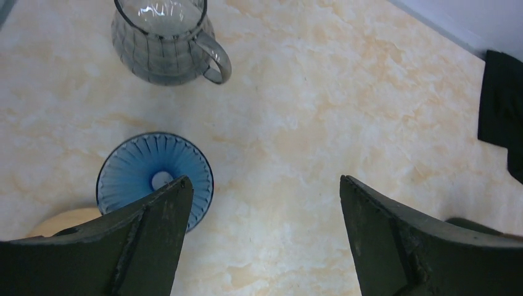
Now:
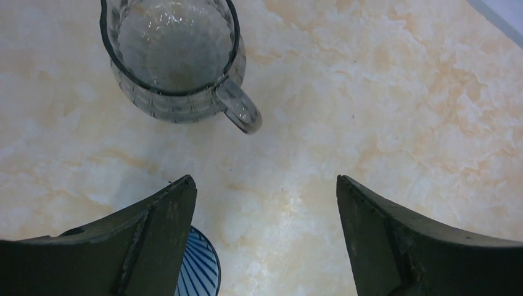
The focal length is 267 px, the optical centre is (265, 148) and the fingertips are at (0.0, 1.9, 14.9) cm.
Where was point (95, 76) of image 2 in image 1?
[99, 58]
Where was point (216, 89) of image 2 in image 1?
[195, 38]
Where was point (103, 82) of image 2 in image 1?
[106, 63]
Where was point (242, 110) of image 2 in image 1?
[215, 53]
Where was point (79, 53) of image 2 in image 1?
[87, 41]
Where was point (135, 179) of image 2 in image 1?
[136, 136]
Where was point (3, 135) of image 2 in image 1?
[27, 107]
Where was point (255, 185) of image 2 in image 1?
[235, 137]
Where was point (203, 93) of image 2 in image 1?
[186, 45]
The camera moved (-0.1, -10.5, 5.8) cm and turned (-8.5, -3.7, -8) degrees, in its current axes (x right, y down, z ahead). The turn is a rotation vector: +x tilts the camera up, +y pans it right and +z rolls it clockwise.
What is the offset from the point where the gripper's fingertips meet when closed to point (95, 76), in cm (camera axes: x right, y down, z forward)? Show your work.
In image 1: (99, 58)
Lens distortion: small
Corrected for the turn = (99, 58) rotated by (8.5, 3.7, 8) degrees = (129, -7)
Parallax in y = -7 − 76 = -83 px
Pixels from centre = -7 − 148 = -155 px
Depth = (focal length × move down − pixels from centre × move ahead) / parallax = (267 × (-10.5) − (-155) × 5.8) / (-83) = (-2803.5 − (-899)) / (-83) = -1904.5 / (-83) = 22.9 cm
Right of the camera ≈ -14.8 cm
Down from the camera ≈ -6.2 cm
From the fingertips = (right, down, depth) − fingertips = (-14.8, -6.2, 22.9) − (0.0, 1.9, 14.9) = (-14.8, -8.1, 8.0) cm
Between the fingers? no
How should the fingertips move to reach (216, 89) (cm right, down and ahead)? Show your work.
In image 1: (195, 38)
Lens distortion: small
Corrected for the turn = (195, 38) rotated by (8.5, 3.7, 8) degrees = (228, -18)
Parallax in y = -18 − 89 = -107 px
Pixels from centre = -18 − 148 = -166 px
Depth = (focal length × move down − pixels from centre × move ahead) / parallax = (267 × (-10.5) − (-166) × 5.8) / (-107) = (-2803.5 − (-962.8)) / (-107) = -1840.7 / (-107) = 17.2 cm
Right of the camera = (x − centre x) × depth / focal length = (216 − 265) × 17.2 / 267 = -3.2 cm
Down from the camera = (y − centre y) × depth / focal length = (89 − 148) × 17.2 / 267 = -3.8 cm
From the fingertips = (right, down, depth) − fingertips = (-3.2, -3.8, 17.2) − (0.0, 1.9, 14.9) = (-3.2, -5.7, 2.3) cm
Between the fingers? no
